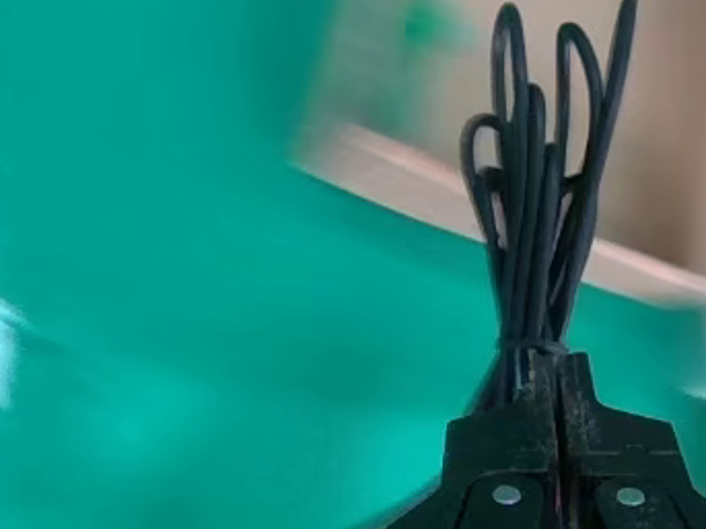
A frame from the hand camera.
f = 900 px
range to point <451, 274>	373 mm
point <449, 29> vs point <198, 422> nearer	Point <198, 422>
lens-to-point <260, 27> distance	353 mm
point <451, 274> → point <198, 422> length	119 mm
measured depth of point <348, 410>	344 mm
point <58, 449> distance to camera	300 mm
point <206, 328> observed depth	327 mm
